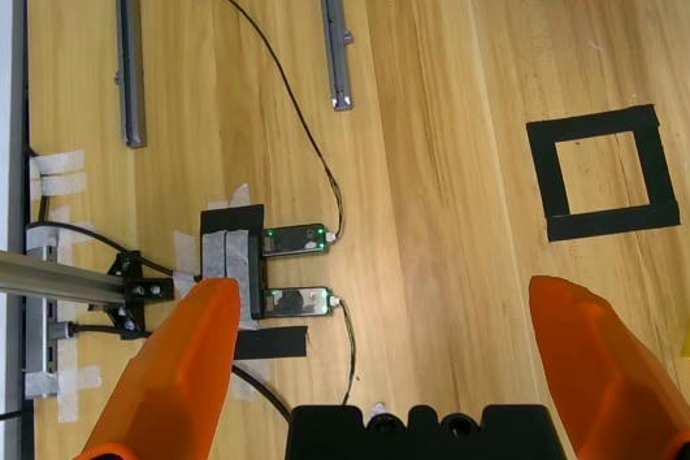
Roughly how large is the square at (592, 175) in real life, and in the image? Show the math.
True size ≈ 10.1 cm
Edge pixels: (538, 184), (665, 164)
Apparent size = √((665 − 538)² + (184 − 164)²) = 129 px
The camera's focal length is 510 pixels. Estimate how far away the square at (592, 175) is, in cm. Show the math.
Depth = focal length × true size / apparent size = 510 × 10.1 / 129 = 39.9 cm
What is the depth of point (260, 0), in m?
0.465
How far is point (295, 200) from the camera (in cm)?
43.3
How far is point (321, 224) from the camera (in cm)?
41.7
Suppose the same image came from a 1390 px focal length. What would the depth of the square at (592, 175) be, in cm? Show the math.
Depth = focal length × true size / apparent size = 1390 × 10.1 / 129 = 108.8 cm
